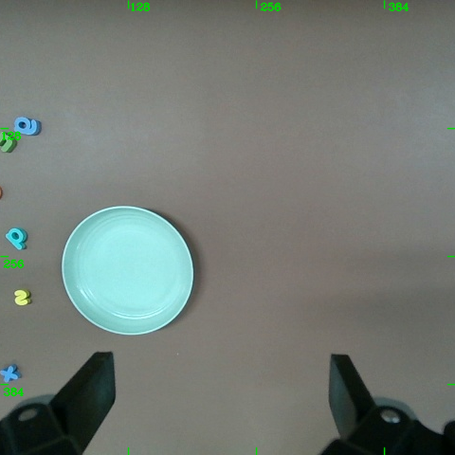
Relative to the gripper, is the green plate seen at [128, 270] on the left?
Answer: Yes
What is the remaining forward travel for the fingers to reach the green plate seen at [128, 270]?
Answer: About 40.5 centimetres
